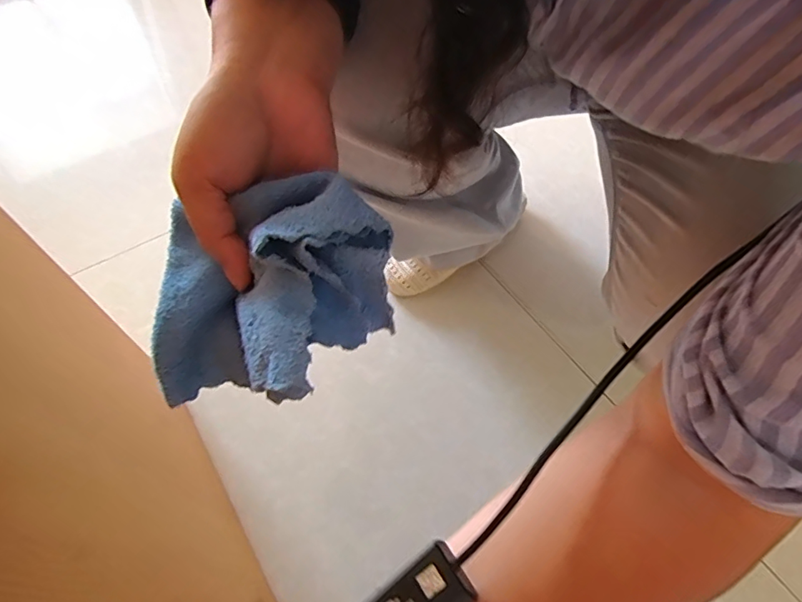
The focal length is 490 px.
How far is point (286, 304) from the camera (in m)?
0.21
